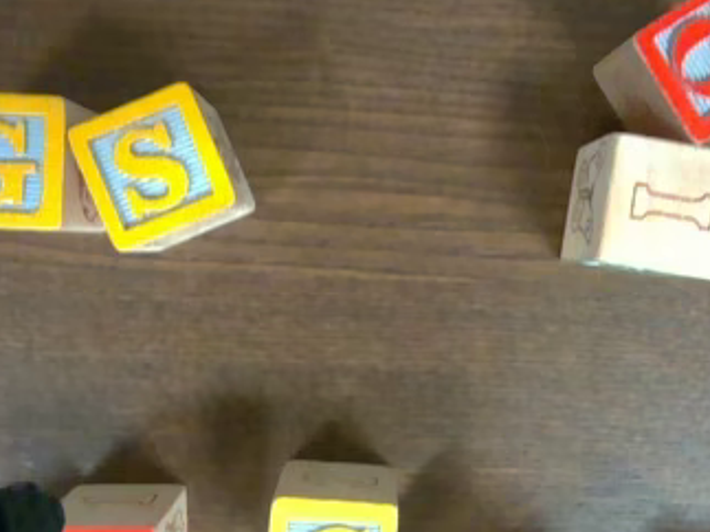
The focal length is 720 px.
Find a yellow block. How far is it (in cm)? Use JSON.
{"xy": [148, 154], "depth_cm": 16.2}
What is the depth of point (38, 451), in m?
0.19
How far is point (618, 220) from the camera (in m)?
0.17
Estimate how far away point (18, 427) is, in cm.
19.3
